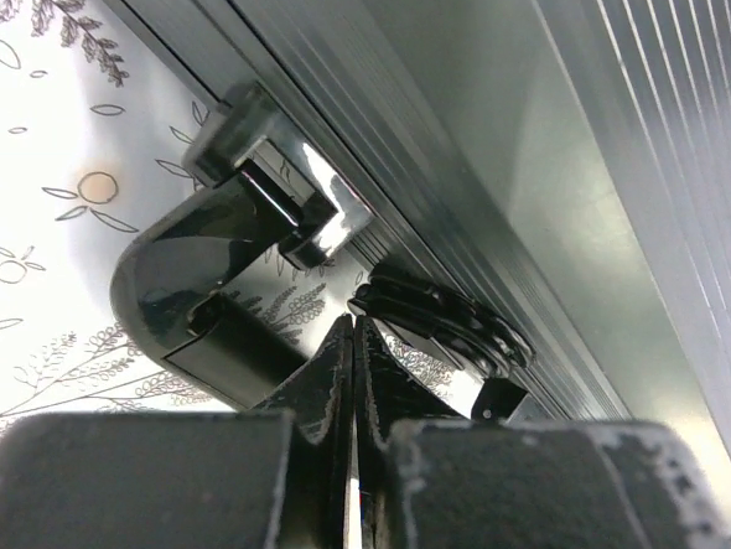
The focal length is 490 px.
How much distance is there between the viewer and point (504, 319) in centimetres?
12.3

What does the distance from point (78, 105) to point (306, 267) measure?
67mm

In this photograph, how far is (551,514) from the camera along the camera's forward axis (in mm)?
30

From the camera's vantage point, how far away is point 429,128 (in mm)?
88

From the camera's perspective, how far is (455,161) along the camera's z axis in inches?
3.65

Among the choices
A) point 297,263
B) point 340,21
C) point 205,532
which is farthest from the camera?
point 297,263

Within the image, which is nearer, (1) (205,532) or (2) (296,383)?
(1) (205,532)

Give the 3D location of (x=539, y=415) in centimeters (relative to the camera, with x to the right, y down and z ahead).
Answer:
(5.7, 4.6, 16.0)

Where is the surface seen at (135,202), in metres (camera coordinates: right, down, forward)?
(-0.059, -0.019, 0.124)

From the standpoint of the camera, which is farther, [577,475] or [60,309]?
[60,309]

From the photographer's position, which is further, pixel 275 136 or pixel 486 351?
pixel 486 351

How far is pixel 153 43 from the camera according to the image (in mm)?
101

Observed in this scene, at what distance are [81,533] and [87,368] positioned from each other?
11.1 cm

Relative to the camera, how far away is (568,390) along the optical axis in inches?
5.97

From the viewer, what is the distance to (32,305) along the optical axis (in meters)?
0.116

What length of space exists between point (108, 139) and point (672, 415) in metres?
0.195

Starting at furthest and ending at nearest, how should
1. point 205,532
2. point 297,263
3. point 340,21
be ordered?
1. point 297,263
2. point 340,21
3. point 205,532

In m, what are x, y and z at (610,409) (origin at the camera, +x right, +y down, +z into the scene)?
(0.081, 0.045, 0.161)

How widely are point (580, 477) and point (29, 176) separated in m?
0.125

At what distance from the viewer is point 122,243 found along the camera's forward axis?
124mm

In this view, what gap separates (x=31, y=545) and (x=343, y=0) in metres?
0.075

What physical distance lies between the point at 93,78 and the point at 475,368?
0.118 m

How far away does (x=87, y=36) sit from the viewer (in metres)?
0.110
